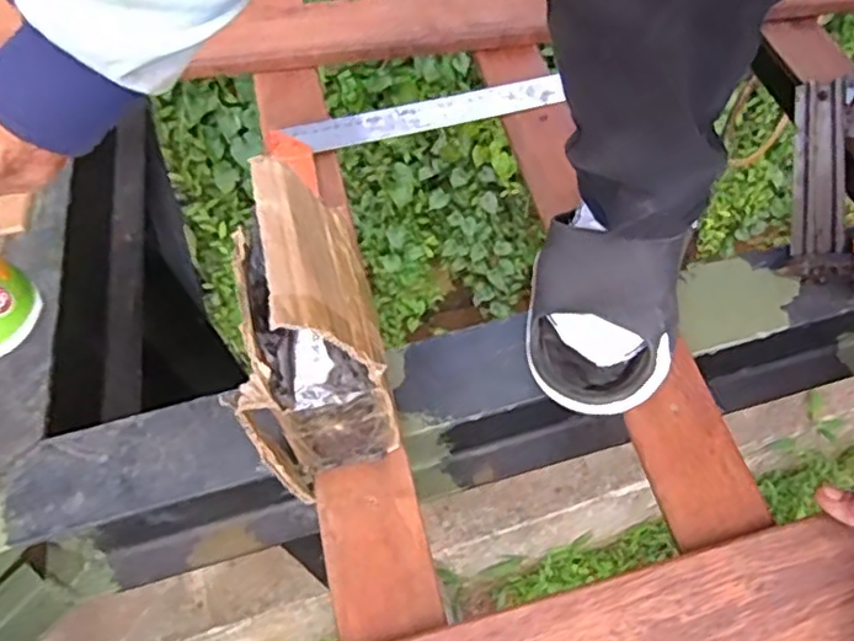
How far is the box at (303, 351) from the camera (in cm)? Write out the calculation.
Edge pixels: (252, 158), (314, 500)
True size ≈ 21.6 cm
Size in the image = √((314 − 252)² + (500 − 158)²) = 348 px
Focal length ≈ 700 px
Distance from the camera = focal length × true size / size in the image = 700 × 21.6 / 348 = 43.4 cm
